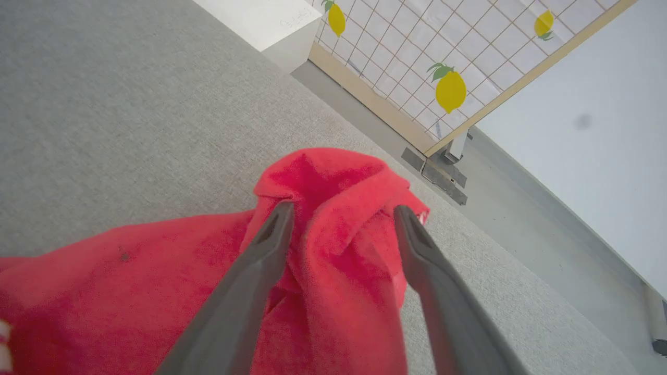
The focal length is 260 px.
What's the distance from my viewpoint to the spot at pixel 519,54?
19.8 inches
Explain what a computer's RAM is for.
RAM temporarily holds the data and programs that a computer is actively using so they can be reached quickly.
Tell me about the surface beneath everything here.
It is a plain grey surface with a fine, speckled texture.
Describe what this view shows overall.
A crumpled piece of bright red fabric lies in front of two dark, blurry gripper fingers. Behind it is a framed panel with a grid pattern and yellow lemons, held up by a metal foot. A white boxy object and pale surfaces are also visible near the top and right.
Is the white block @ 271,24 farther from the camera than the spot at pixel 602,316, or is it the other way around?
the spot at pixel 602,316
